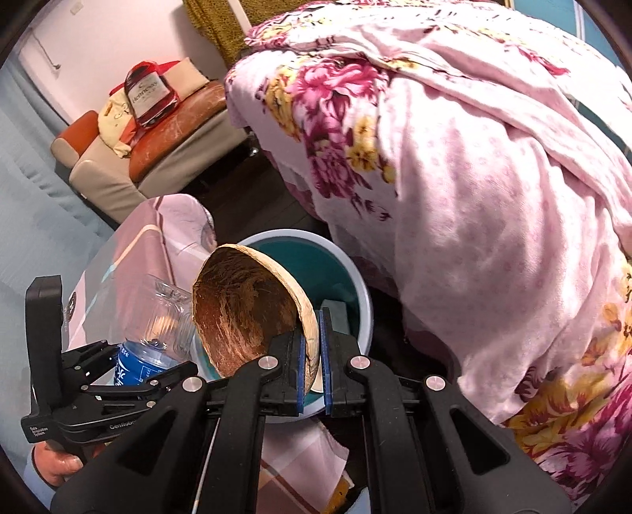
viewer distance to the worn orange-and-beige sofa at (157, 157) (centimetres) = 90.1
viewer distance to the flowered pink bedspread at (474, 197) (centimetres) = 12.7
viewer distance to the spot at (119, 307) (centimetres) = 29.0
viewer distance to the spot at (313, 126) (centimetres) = 25.3
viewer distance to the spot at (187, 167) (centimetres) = 102.1
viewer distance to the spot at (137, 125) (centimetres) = 98.0
